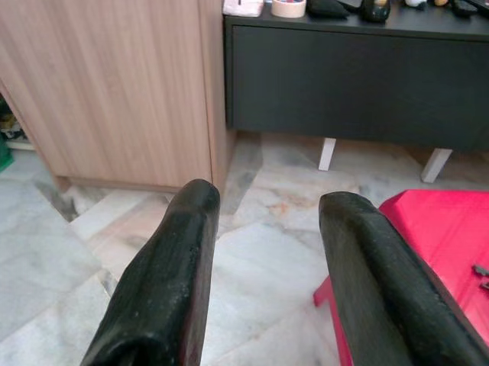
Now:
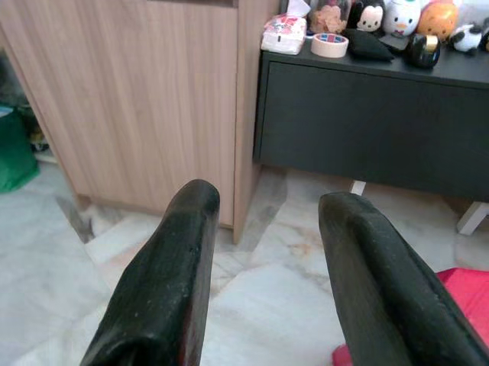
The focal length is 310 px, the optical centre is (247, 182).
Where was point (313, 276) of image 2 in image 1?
[291, 231]
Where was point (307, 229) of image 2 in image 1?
[283, 189]
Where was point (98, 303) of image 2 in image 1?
[89, 275]
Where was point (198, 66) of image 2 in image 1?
[162, 31]
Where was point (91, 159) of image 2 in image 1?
[66, 137]
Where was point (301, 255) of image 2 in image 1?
[279, 213]
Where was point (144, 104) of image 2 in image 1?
[113, 75]
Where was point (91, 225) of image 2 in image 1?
[73, 205]
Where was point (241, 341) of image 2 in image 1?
[228, 293]
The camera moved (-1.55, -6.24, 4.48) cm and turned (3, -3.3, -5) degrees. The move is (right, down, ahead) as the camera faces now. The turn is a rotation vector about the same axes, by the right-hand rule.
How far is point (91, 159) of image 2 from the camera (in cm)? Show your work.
Same point in image 1: (66, 137)
Lens distortion: small
Without the rotation = (66, 137) rotated by (-3, 3.3, 5) degrees = (94, 140)
Parallax in y = 140 - 159 = -19 px
Pixels from centre = 140 - 182 = -42 px
Depth = (focal length · move down - pixels from centre · move ahead) / parallax = (310 · (-6.24) - (-42) · 4.48) / (-19) = (-1934.4 - (-188.16)) / (-19) = -1746.24 / (-19) = 91.9 cm
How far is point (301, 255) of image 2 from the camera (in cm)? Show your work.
Same point in image 1: (279, 213)
Lens distortion: small
Without the rotation = (279, 213) rotated by (-3, 3.3, 5) degrees = (294, 233)
Parallax in y = 233 - 255 = -22 px
Pixels from centre = 233 - 182 = 51 px
Depth = (focal length · move down - pixels from centre · move ahead) / parallax = (310 · (-6.24) - 51 · 4.48) / (-22) = (-1934.4 - 228.48) / (-22) = -2162.88 / (-22) = 98.3 cm
